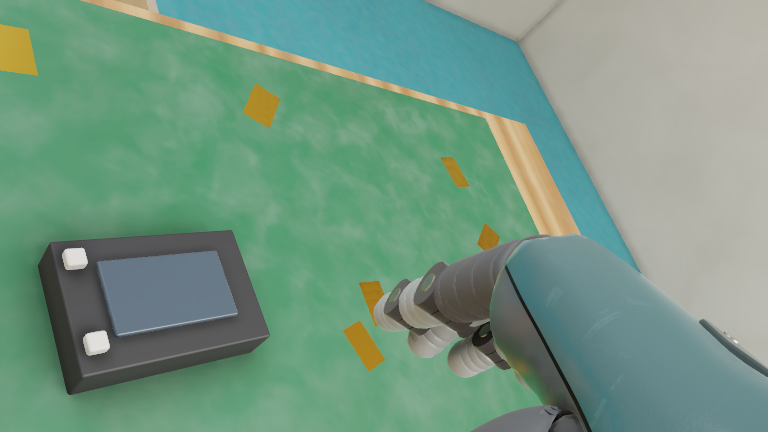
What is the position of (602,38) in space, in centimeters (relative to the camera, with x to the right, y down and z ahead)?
(108.5, -88.2, 301.1)

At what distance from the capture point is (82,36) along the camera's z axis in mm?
519

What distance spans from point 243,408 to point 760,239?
2.555 meters

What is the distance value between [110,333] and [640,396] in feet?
1.153

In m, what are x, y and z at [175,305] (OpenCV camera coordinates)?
(-0.137, 0.059, 0.399)

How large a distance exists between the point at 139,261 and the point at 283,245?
151mm

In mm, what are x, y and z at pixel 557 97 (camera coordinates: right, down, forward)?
(910, -621, 3179)

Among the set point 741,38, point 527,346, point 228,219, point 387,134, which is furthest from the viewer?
point 741,38

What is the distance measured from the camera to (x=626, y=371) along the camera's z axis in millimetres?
90

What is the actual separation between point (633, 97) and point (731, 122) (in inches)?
18.18

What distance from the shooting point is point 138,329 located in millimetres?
375

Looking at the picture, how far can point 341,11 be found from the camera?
236.8 centimetres

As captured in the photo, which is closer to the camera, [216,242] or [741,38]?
[216,242]

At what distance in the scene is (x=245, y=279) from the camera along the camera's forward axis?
45.0 cm

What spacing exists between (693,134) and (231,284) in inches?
105.35

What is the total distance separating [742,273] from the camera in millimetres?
2457

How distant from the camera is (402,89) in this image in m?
0.815

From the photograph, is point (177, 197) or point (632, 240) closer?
point (177, 197)

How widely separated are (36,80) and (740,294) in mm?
2658

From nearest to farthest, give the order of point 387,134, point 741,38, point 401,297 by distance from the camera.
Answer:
point 401,297, point 387,134, point 741,38

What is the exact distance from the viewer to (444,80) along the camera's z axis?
102.13 inches

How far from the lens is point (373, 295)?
0.566 m

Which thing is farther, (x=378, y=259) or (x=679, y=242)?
(x=679, y=242)
